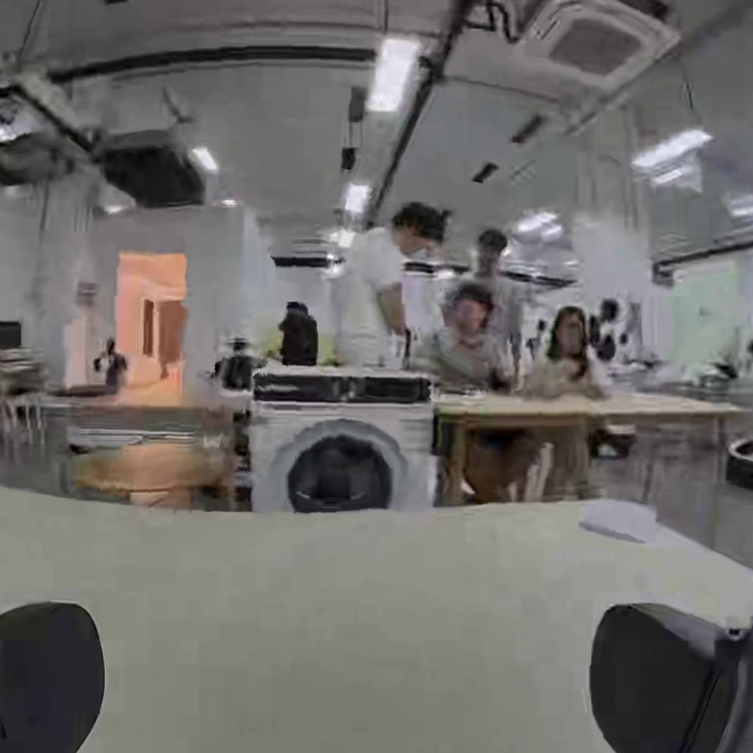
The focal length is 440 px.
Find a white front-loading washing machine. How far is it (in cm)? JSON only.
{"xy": [338, 441], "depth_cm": 137.4}
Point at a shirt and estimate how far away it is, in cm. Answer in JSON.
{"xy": [373, 265], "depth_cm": 189.6}
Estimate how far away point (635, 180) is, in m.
5.415
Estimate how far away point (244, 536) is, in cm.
77.1
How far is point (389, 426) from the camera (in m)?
1.375
